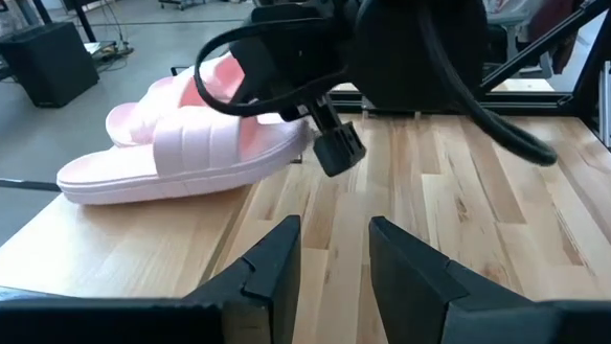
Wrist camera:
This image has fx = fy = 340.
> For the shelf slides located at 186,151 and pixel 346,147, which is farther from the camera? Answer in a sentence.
Of the pair the shelf slides located at 186,151 and pixel 346,147, the one farther out is the shelf slides located at 186,151.
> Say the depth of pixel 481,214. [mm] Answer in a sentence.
Pixel 481,214 lies at roughly 481mm from the camera.
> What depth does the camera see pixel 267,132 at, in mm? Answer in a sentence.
In this image, the depth of pixel 267,132 is roughly 365mm.
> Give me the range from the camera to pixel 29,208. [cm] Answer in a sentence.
From the lens, pixel 29,208 is about 192.3cm away.
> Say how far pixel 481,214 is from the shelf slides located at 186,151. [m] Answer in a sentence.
The actual distance between pixel 481,214 and the shelf slides located at 186,151 is close to 0.407m.
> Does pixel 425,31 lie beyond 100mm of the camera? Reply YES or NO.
YES
